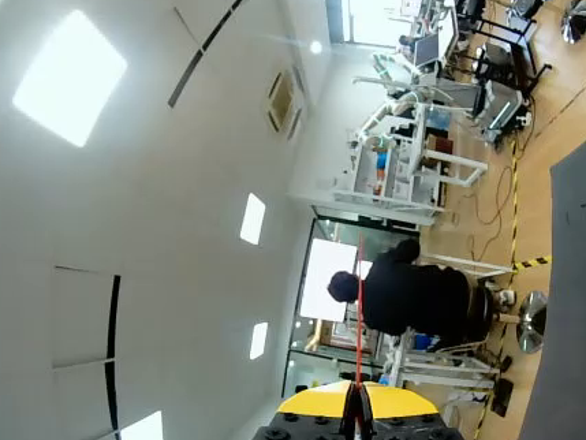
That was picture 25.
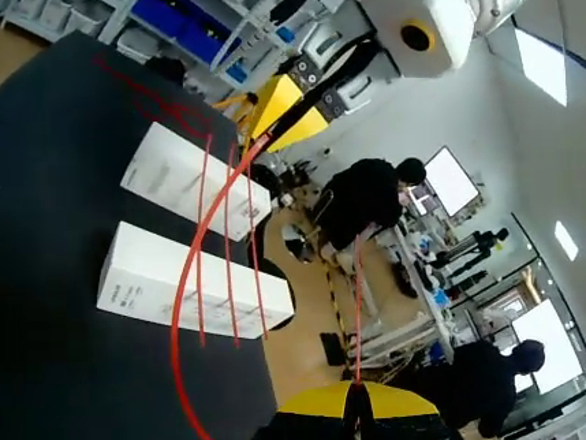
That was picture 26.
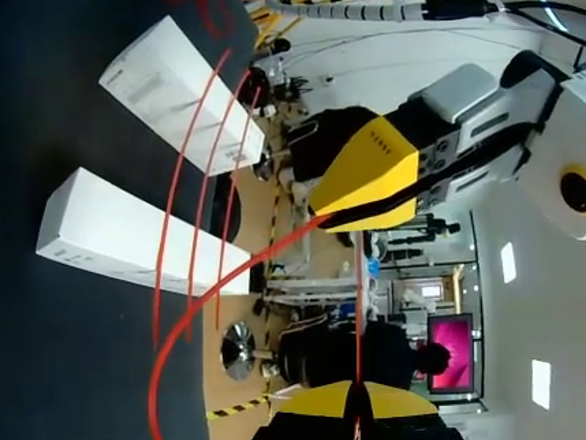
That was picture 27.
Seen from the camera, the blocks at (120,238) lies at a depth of 0.7ft.
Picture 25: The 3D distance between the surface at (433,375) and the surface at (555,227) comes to 5.4ft.
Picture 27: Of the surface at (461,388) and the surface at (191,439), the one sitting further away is the surface at (461,388).
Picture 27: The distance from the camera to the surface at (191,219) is 1.5ft.
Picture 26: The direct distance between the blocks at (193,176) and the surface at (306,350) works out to 4.9ft.
